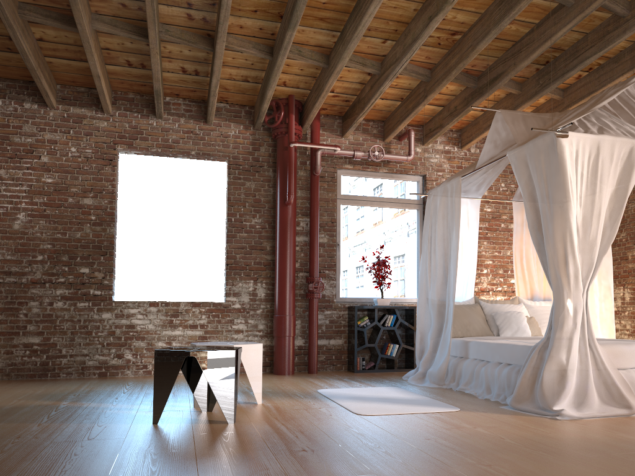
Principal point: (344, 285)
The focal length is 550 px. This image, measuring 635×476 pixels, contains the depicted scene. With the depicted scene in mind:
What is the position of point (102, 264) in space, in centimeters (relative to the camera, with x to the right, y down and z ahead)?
(-282, -24, 636)

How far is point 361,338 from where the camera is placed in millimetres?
7030

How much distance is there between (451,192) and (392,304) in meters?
2.20

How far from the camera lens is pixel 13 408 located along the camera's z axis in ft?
13.7

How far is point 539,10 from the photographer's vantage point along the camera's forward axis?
5001mm

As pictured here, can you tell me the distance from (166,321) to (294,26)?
11.9 feet

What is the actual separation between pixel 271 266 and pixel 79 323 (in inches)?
91.1

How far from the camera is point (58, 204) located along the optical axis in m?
6.26

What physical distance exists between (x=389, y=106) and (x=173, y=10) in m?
2.96

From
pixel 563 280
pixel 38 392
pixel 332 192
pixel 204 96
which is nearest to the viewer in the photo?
pixel 563 280

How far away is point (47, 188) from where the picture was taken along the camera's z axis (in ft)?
20.5

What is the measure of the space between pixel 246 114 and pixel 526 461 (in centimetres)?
565

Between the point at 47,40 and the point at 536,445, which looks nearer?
the point at 536,445

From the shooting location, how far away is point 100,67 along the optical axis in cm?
553

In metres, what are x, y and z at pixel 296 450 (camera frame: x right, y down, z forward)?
(-0.25, 0.87, 2.89)

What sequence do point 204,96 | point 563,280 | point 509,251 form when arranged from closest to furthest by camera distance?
point 563,280
point 204,96
point 509,251

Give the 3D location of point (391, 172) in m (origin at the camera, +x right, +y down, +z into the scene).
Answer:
(0.64, -1.56, 7.55)

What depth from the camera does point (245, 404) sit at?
14.4 feet

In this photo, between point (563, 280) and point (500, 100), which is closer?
point (563, 280)

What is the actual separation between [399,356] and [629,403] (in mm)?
3692

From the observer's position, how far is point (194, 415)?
3.90 meters

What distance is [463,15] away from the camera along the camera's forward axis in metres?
5.06

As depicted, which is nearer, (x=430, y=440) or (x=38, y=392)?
(x=430, y=440)
